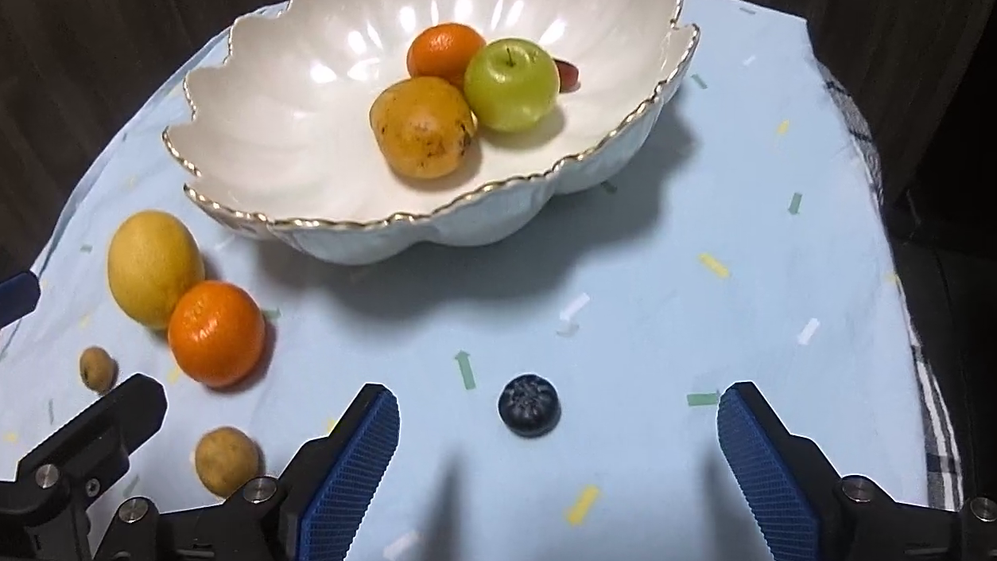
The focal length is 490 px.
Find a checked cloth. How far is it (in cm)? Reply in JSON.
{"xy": [940, 424], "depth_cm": 15.3}
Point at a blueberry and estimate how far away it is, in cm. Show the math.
Location: (529, 406)
Edges: (508, 428), (552, 384)
Size in pixels = sqrt((552 - 508)^2 + (428 - 384)^2) = 62 px
Real size: about 2.2 cm
Distance = focal length * real size / size in pixels = 490 * 2.2 / 62 = 17.4 cm
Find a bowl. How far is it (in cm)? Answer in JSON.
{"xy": [249, 106], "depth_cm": 24.7}
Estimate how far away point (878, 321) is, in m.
0.176
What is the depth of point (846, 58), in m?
0.557
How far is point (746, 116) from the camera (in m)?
0.262
